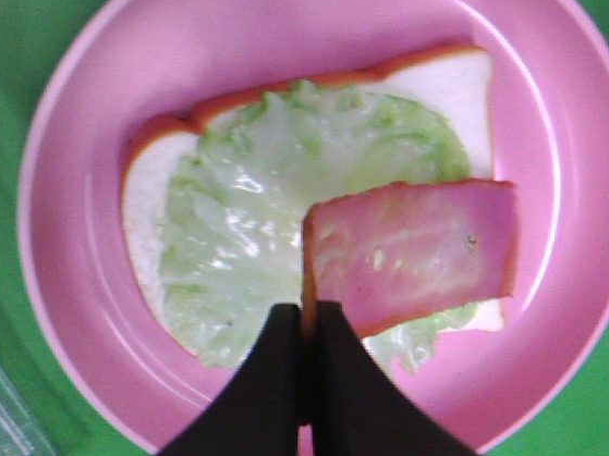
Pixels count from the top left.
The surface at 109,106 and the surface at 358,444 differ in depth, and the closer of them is the surface at 358,444.
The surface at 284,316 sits 11.0 centimeters from the camera.
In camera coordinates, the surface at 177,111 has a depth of 17.9 centimeters.
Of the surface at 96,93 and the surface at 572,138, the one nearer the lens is the surface at 96,93.
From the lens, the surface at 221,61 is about 17.4 centimeters away.
